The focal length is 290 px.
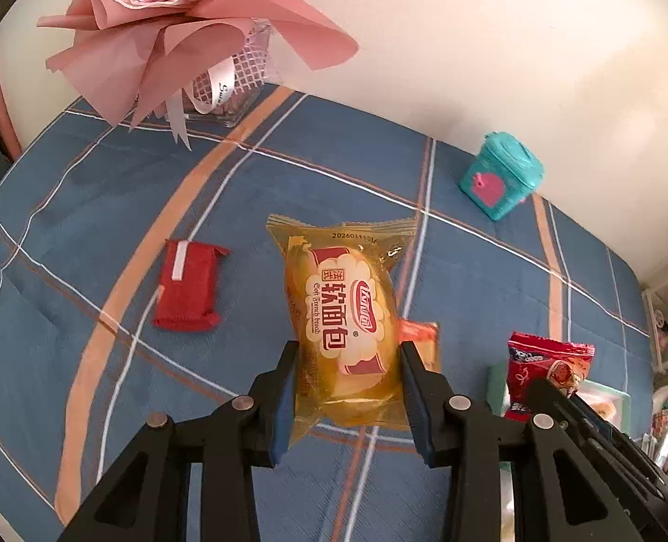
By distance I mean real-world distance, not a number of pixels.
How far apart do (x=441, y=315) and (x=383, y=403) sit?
0.526 feet

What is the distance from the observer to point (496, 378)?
0.697 ft

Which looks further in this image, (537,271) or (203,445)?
(537,271)

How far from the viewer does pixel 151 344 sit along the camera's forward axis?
0.183 metres

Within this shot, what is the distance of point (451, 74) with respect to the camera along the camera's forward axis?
0.290 metres

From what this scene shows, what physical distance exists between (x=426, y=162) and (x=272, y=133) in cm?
19.2

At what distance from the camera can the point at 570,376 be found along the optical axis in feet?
0.366

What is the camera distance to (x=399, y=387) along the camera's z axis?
0.339 feet

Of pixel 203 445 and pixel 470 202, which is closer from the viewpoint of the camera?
pixel 203 445

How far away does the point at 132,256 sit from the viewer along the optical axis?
0.684ft

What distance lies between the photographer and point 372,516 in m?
0.156

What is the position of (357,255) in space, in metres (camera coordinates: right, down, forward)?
(0.009, -0.006, 0.115)

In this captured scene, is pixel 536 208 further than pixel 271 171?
Yes

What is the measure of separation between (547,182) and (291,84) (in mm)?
429

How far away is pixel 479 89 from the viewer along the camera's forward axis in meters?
0.291

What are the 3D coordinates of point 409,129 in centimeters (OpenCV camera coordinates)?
(10.5, -20.3, 36.9)

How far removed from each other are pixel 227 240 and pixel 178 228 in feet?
0.162
